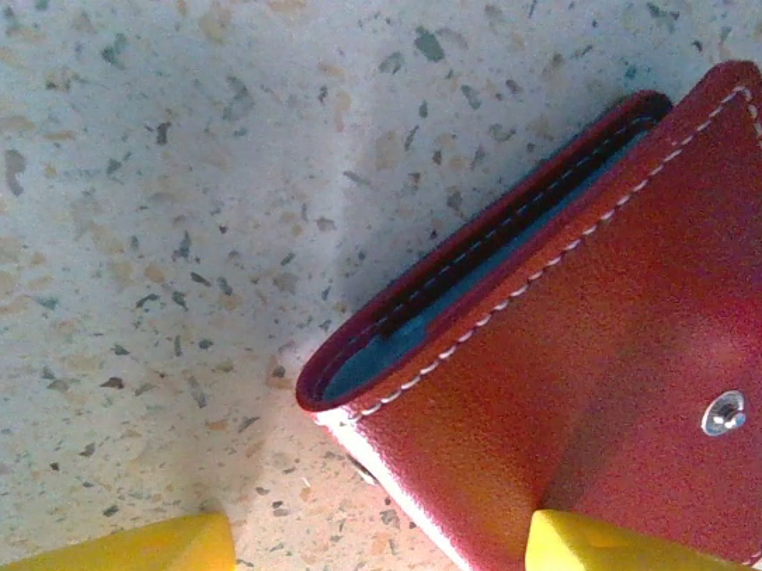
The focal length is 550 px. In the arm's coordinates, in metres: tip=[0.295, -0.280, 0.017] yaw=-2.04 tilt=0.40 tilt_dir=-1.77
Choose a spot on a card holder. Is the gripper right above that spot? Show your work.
Card holder: pixel (578, 354)
Spot straight below the gripper: (360, 510)
Error right in the picture ~ 0.026 m
Error up in the picture ~ 0.035 m
Picture right, in the arm's axes = (cos(yaw), sin(yaw)) = (cos(-2.04), sin(-2.04)) = (-0.452, -0.892)
Picture up, in the arm's axes = (-sin(yaw), cos(yaw)) = (0.892, -0.452)
Move = error right * picture right + error up * picture up = 0.026 * (-0.452, -0.892) + 0.035 * (0.892, -0.452) = (0.019, -0.039) m
New position = tip + move = (0.295, -0.280) + (0.019, -0.039) = (0.314, -0.319) m
Distance to move = sqrt(0.019**2 + (-0.039)**2) = 0.043 m
Lined up (within 0.02 m)? 0.043 >= 0.02, so no
